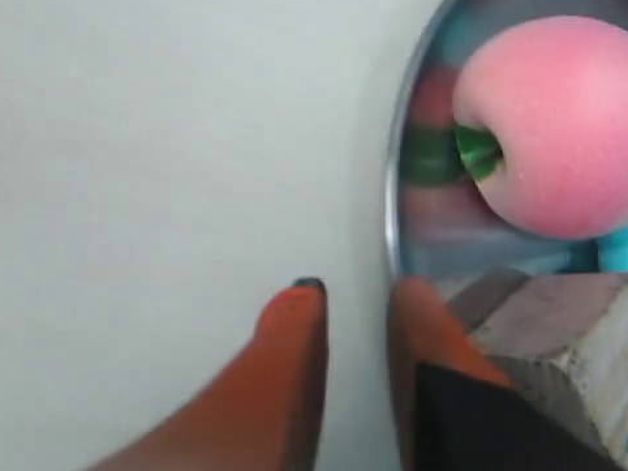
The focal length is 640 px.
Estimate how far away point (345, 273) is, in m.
0.219
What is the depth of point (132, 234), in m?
0.186
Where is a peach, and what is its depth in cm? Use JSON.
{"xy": [573, 112], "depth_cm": 20.7}
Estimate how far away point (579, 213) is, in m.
0.218
